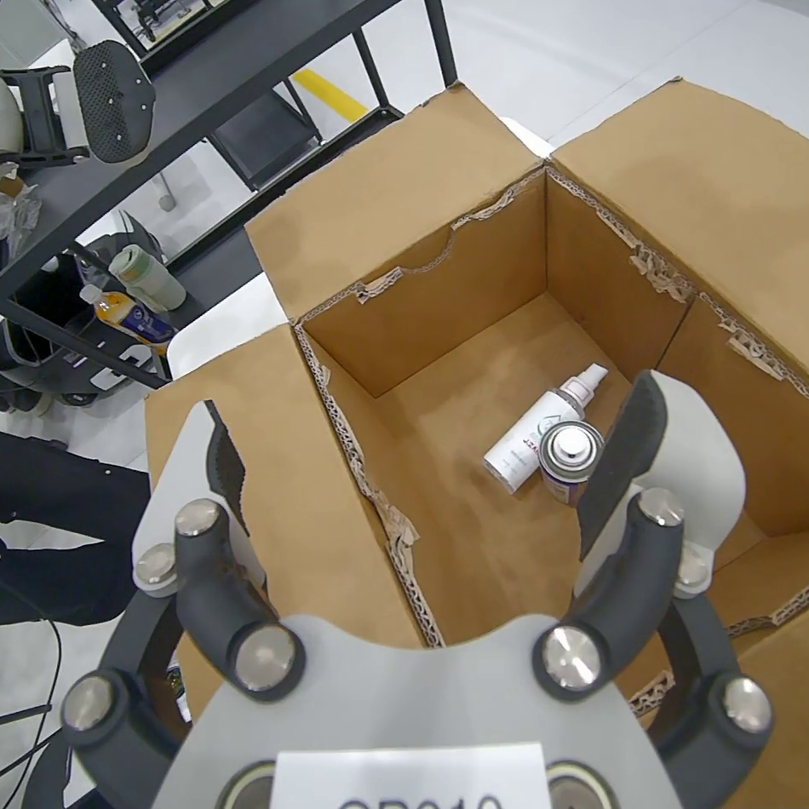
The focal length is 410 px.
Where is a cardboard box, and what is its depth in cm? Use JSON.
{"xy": [444, 273], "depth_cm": 34.7}
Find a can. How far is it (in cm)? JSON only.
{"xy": [570, 451], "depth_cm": 26.3}
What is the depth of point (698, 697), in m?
0.07
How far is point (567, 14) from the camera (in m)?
1.65
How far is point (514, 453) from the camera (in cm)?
33.2
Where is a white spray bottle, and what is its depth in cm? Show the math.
Pixel: (513, 461)
Opposite edges: (496, 477), (601, 366)
Span in the image = √((601 - 496)² + (477 - 366)²) = 153 px
Actual span ≈ 13.4 cm
Distance from the camera = focal length × actual span / span in the image = 410 × 13.4 / 153 = 35.9 cm
